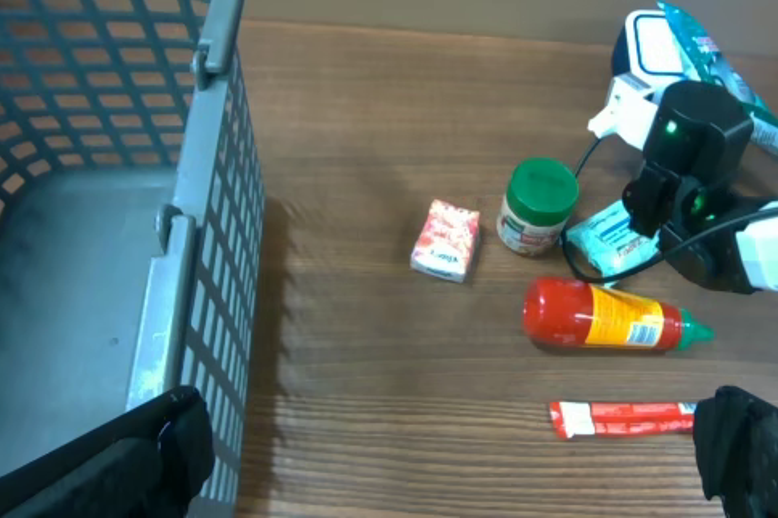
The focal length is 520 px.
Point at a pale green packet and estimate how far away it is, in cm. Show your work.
Location: (611, 245)
Opposite edges: (594, 216), (639, 264)
Span in the image = sqrt((639 - 594)^2 + (264 - 216)^2) = 66 px
Physical span ≈ 6.7 cm
Distance = focal length * physical span / span in the image = 520 * 6.7 / 66 = 52.8 cm
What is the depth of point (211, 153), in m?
0.24
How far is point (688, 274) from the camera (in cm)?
43.6
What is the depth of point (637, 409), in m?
0.46
